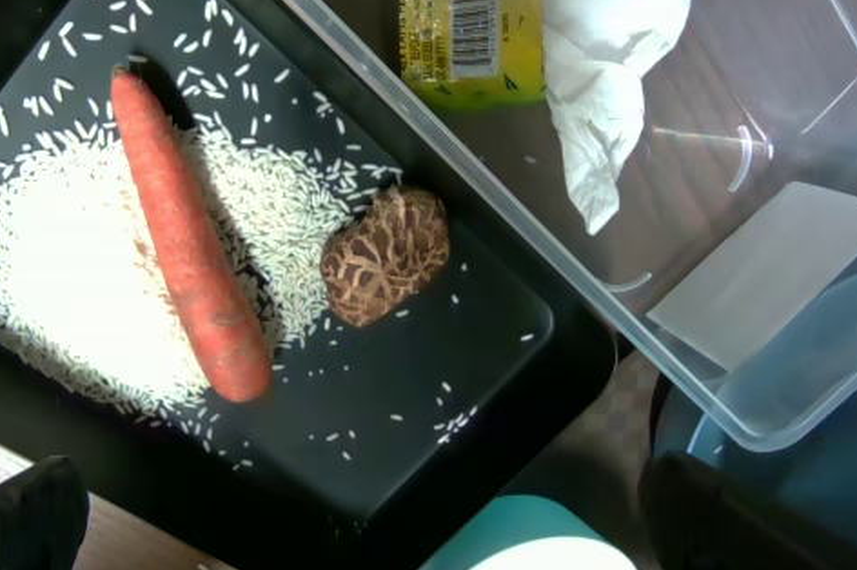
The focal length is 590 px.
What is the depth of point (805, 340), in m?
0.239
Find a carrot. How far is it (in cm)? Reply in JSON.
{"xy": [222, 327], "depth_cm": 22.9}
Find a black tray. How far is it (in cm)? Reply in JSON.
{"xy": [327, 523], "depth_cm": 30.8}
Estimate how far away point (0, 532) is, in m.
0.074
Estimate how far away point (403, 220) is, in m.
0.237
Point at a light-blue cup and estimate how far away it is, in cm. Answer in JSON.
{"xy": [525, 556], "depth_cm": 26.4}
